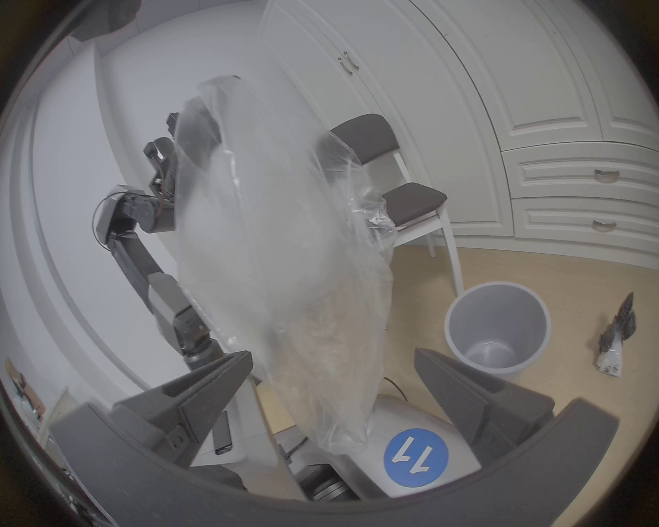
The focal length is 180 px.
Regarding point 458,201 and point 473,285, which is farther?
point 458,201

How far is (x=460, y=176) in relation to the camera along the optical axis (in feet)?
1.921

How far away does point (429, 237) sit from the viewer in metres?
0.847

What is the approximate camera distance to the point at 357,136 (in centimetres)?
65.4

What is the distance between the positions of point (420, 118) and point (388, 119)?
0.153 m

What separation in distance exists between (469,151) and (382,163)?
1.444 feet

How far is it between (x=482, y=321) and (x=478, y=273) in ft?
1.151

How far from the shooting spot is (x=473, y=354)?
1.359 feet

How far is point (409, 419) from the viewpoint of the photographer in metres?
0.226

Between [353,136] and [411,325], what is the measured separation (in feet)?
2.698

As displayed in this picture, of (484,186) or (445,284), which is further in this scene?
(445,284)

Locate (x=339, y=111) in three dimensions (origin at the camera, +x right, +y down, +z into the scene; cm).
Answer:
(5.5, -81.0, 76.5)

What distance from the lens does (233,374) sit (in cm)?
7.0

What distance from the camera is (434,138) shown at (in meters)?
0.556

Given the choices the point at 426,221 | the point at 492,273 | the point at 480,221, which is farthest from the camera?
the point at 480,221

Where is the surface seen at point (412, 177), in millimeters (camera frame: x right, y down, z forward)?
(404, -420, 770)

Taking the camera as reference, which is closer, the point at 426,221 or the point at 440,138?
the point at 426,221

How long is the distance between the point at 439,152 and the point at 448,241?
0.414 metres

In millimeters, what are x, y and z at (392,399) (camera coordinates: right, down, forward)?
(122, 264, 284)

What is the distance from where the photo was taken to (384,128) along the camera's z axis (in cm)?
61.6

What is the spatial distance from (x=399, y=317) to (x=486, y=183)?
660mm

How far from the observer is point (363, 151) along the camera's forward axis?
67.7 centimetres

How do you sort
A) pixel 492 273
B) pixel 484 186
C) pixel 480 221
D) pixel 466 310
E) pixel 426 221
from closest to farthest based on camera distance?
pixel 466 310 → pixel 426 221 → pixel 484 186 → pixel 492 273 → pixel 480 221
